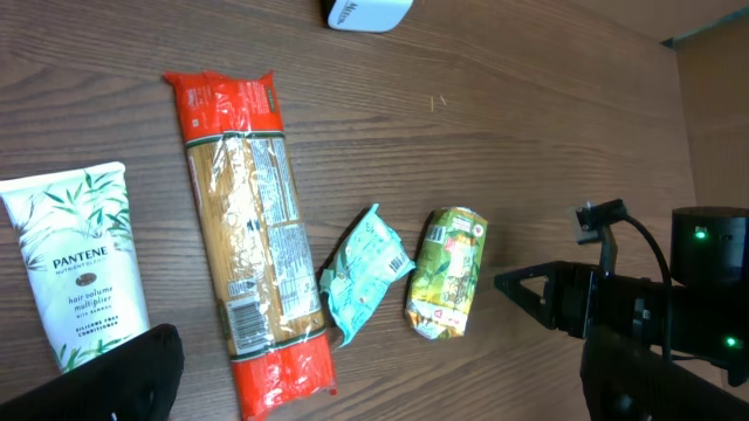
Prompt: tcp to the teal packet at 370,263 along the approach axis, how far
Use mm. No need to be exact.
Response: 243 mm

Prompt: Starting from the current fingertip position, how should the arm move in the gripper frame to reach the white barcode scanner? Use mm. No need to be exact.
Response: Left: 13 mm, up: 80 mm, forward: 385 mm

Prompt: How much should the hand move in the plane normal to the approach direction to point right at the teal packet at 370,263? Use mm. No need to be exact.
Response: Left: 5 mm, down: 139 mm

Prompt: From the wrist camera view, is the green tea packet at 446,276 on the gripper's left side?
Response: No

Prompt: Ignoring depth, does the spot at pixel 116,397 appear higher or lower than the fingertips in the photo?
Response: Lower

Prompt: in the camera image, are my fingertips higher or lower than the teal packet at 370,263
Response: Lower

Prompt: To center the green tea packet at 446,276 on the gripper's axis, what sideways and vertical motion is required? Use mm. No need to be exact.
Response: Right: 74 mm, down: 162 mm

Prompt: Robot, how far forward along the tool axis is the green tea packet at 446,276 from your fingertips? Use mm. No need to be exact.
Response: 254 mm

